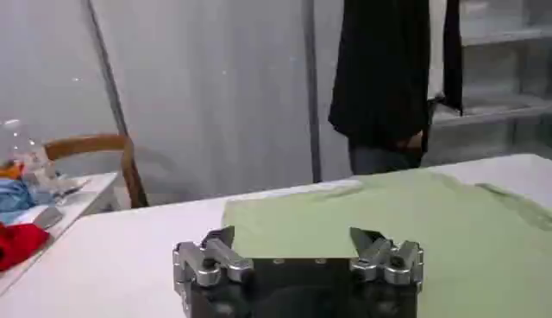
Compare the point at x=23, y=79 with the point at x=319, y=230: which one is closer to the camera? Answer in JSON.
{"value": "point at x=319, y=230"}
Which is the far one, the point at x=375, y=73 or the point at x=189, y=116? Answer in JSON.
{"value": "point at x=189, y=116"}
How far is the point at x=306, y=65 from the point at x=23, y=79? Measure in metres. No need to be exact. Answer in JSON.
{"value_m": 1.7}
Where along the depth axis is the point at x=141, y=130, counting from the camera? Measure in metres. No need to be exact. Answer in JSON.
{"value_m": 1.8}
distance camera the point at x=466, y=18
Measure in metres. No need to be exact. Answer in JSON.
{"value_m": 1.6}
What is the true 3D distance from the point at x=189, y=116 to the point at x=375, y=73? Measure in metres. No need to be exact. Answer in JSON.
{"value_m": 1.3}
